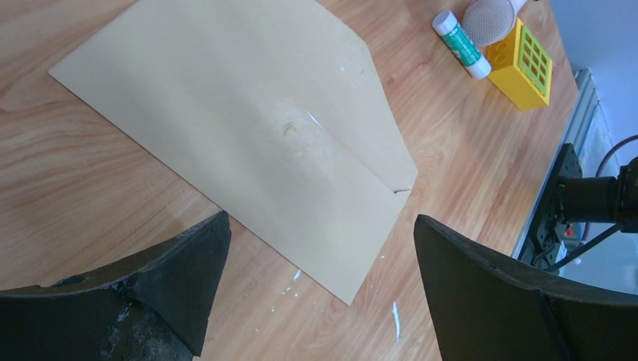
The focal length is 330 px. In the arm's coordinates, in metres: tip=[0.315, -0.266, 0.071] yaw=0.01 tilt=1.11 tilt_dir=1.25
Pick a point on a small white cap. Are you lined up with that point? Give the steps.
Small white cap: at (444, 22)
Going straight down, the gripper lands at: (265, 221)
Gap right in the picture ≈ 0.169 m
Gap up in the picture ≈ 0.188 m
Picture right, in the arm's axes = (cos(yaw), sin(yaw)) = (cos(0.01), sin(0.01)) = (1.000, 0.010)
Picture up, in the arm's axes = (-sin(yaw), cos(yaw)) = (-0.010, 1.000)
Move = gap right × picture right + gap up × picture up = 0.169 × (1.000, 0.010) + 0.188 × (-0.010, 1.000) = (0.167, 0.190) m
Goal = tip + move = (0.315, -0.266) + (0.167, 0.190) = (0.482, -0.076) m
Distance to move = √(0.167² + 0.190²) = 0.253 m
Lined up (within 0.02 m)? 0.253 ≥ 0.02, so no
